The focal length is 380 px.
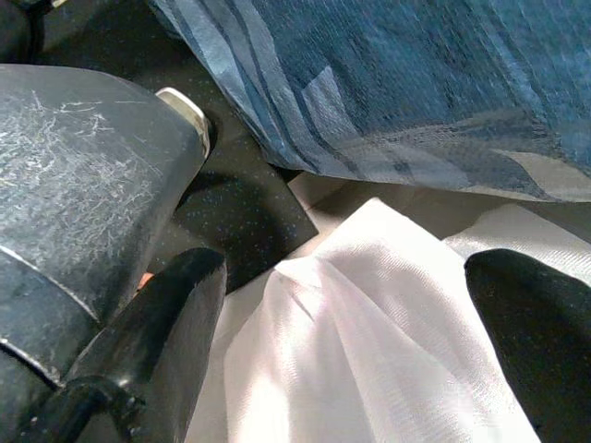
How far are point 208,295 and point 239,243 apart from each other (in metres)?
0.56

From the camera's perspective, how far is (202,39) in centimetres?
29.4

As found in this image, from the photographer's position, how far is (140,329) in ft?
0.20

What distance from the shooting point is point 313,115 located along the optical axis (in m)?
0.23

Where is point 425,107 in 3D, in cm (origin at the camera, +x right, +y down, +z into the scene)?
(5.5, -4.7, 16.0)

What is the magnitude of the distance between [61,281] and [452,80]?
14.0 cm

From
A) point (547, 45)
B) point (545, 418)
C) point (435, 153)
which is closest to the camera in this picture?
point (545, 418)

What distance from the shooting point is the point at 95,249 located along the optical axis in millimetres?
85

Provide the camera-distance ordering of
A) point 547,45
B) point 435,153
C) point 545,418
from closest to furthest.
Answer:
1. point 545,418
2. point 547,45
3. point 435,153

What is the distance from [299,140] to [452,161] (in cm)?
12.3

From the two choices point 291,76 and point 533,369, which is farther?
point 291,76

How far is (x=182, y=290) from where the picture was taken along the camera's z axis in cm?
7.2

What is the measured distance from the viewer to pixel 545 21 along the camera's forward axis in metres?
0.11

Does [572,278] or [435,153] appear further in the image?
[435,153]

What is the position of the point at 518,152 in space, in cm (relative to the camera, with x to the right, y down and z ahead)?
(9.2, -2.7, 15.4)

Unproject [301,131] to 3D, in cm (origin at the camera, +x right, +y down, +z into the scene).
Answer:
(0.4, -6.1, 26.7)

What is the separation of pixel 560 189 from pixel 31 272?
19.3 cm

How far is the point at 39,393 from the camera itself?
66 millimetres

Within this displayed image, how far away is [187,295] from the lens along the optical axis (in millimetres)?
72

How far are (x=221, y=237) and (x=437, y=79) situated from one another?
0.52m

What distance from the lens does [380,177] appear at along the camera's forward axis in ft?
0.88

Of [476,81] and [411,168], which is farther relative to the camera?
[411,168]

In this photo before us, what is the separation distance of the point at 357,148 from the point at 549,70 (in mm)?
125
